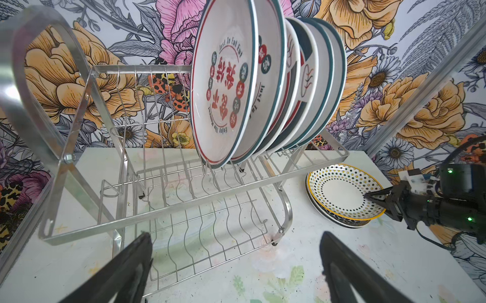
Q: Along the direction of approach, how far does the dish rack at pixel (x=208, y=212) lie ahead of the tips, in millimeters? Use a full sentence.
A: The forward distance from the fingertips along the approach axis to the dish rack at pixel (x=208, y=212) is 287 mm.
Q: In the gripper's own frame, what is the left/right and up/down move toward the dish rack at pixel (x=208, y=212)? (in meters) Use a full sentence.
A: The alignment correction needed for the dish rack at pixel (x=208, y=212) in the gripper frame is 0.075 m to the left and 0.281 m down.
